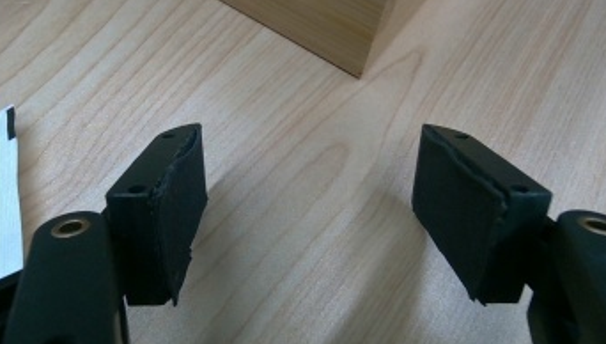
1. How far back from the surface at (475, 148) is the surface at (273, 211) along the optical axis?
0.9 in
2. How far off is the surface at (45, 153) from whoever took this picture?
4.2 in
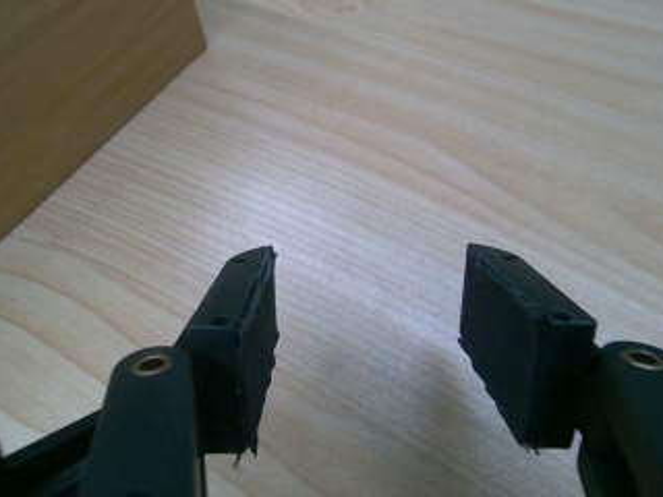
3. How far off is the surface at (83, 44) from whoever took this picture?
5.8 in
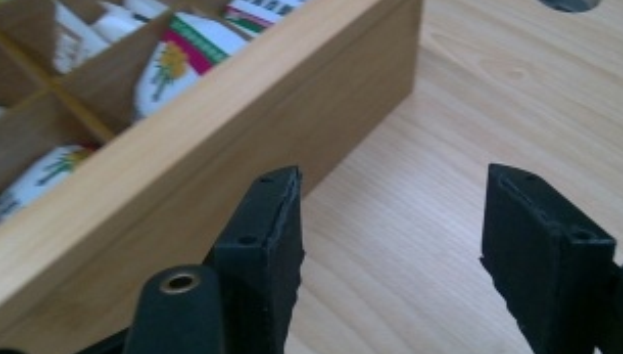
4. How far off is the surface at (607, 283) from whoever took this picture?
2.6 in
